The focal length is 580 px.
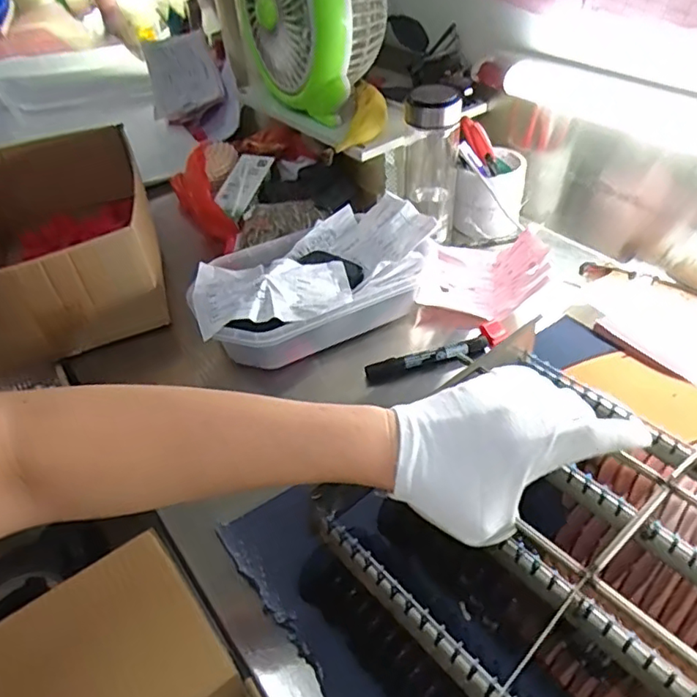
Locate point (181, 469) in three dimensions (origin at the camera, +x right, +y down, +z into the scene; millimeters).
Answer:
(-93, 68, 324)

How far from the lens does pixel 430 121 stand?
0.66 metres

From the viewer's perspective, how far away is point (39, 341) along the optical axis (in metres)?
0.60

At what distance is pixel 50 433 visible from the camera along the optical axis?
30.3 cm

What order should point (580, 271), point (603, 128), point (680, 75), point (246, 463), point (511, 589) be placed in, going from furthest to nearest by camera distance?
point (603, 128), point (580, 271), point (680, 75), point (511, 589), point (246, 463)

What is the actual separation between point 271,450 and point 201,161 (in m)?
0.59

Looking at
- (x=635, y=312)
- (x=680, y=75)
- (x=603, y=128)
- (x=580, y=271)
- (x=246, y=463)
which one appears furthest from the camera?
(x=603, y=128)

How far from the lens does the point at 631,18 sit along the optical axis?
591mm

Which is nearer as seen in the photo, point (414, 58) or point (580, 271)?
point (580, 271)

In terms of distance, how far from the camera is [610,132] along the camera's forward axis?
2.611ft

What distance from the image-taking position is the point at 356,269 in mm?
700

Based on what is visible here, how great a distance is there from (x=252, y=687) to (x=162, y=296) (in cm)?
38.4

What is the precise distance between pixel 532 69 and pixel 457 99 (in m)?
0.13

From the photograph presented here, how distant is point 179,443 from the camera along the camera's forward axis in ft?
1.05

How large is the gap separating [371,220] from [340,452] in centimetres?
43.9

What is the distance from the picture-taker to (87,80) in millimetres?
1130

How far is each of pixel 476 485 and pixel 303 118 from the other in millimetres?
571

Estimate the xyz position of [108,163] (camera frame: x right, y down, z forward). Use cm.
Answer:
(-30.4, -23.4, 73.7)

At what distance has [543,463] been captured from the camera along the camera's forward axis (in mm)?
344

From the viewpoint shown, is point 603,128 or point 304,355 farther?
point 603,128

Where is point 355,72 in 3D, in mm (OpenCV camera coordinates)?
(9, -349, 735)

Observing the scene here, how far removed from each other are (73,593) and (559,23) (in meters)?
0.74

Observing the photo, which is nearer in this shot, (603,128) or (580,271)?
(580,271)
